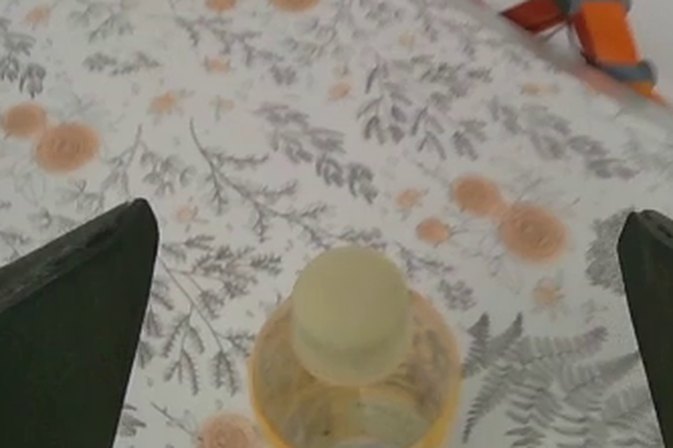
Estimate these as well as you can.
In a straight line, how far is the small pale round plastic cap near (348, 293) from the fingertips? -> About 4.9 centimetres straight-line.
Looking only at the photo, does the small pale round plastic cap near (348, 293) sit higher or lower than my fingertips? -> In the photo, the small pale round plastic cap near (348, 293) appears lower than the fingertips.
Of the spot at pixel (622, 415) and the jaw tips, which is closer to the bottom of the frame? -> The spot at pixel (622, 415) is closer to the bottom edge than the jaw tips.
